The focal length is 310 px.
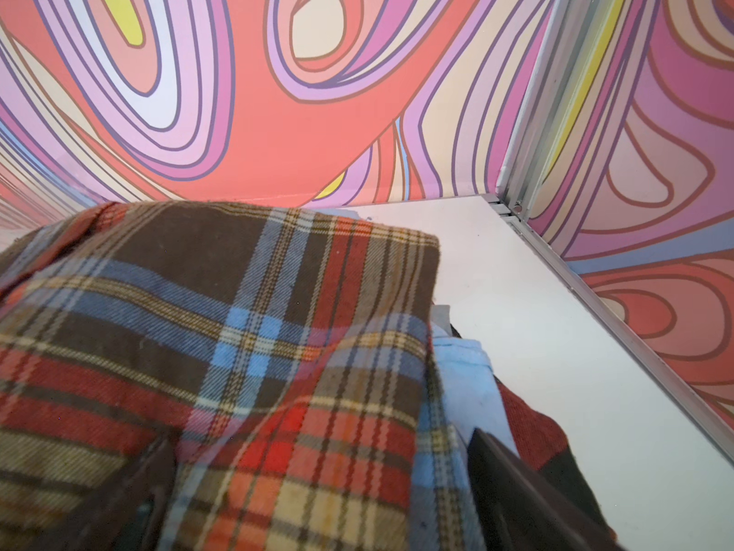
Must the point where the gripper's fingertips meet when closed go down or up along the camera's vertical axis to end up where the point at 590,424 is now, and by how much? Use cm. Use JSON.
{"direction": "down", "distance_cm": 3.9}

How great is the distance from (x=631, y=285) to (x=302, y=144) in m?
0.38

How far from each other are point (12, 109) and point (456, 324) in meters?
0.53

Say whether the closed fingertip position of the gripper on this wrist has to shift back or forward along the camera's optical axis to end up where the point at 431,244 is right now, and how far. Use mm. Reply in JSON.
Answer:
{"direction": "forward", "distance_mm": 25}

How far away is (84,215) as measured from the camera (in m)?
0.11

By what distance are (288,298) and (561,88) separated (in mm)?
428

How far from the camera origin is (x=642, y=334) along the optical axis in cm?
33.2

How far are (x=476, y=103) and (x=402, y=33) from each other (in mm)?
121

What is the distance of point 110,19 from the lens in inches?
11.00

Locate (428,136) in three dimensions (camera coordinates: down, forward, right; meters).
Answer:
(-0.167, 0.413, 0.076)

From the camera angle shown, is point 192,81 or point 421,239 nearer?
point 421,239

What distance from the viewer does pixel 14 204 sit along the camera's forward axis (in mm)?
354

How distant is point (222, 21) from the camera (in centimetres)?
30.0

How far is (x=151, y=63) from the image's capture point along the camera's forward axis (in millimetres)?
306

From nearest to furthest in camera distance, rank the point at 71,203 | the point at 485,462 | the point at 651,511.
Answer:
1. the point at 485,462
2. the point at 651,511
3. the point at 71,203

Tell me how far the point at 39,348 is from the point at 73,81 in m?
0.40

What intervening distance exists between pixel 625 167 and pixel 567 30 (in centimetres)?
15.3

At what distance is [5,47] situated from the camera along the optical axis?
0.894ft

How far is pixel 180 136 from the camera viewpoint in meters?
0.35

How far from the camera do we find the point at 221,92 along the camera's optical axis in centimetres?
33.5

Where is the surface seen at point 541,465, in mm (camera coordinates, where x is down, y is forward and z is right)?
(85, 159, 81)

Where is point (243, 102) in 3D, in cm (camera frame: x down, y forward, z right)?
(-18.9, 34.5, -14.6)

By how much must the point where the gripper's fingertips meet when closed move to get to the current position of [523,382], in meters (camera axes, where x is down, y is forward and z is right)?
(0.021, 0.144, 0.122)

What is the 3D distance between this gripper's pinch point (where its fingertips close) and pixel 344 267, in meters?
0.06

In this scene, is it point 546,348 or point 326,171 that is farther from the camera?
point 326,171

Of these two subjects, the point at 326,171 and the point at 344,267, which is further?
the point at 326,171

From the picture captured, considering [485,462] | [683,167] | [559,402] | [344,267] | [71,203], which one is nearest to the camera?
[485,462]
